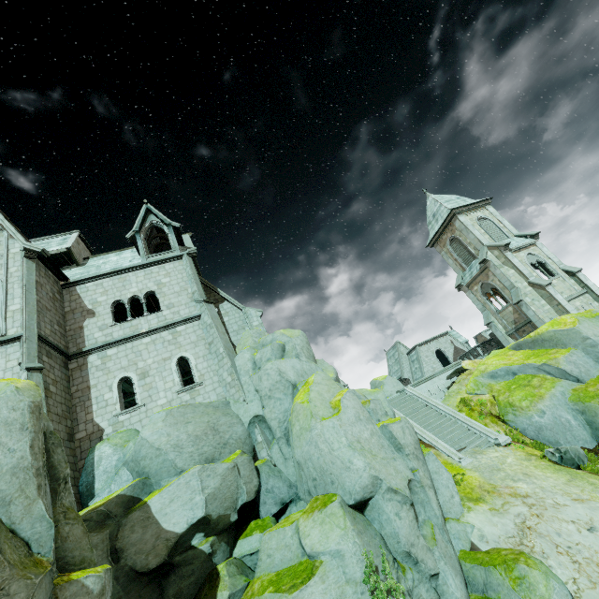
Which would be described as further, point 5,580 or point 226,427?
point 226,427

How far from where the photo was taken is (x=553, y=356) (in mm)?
18609

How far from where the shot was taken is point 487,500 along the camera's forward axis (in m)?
12.2

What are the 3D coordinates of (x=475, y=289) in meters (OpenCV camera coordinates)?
(18.16, -1.01, 30.83)

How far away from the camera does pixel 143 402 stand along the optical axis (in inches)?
627

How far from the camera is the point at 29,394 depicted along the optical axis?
20.2 ft

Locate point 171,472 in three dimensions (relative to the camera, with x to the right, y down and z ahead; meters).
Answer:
(-4.91, 6.64, 11.52)

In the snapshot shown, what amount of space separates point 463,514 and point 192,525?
10207 mm

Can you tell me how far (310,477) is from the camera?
10.9 meters

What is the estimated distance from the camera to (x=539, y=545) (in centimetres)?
1002

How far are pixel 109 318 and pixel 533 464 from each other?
23663mm

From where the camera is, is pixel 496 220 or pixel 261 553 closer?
pixel 261 553

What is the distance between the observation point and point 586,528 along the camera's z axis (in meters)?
10.1

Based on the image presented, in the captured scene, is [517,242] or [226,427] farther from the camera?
[517,242]

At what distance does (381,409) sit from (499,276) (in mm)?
22173

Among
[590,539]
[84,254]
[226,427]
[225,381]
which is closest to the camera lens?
[590,539]

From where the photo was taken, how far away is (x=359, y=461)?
1010cm

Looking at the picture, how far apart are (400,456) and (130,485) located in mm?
10209

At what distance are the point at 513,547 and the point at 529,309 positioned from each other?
2145 cm

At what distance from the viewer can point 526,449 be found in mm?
15000

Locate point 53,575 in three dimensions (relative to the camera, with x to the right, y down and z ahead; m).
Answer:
(-4.19, 4.71, 5.11)

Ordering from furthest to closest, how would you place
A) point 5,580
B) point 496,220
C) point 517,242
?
point 496,220
point 517,242
point 5,580

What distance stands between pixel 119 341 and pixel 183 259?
268 inches
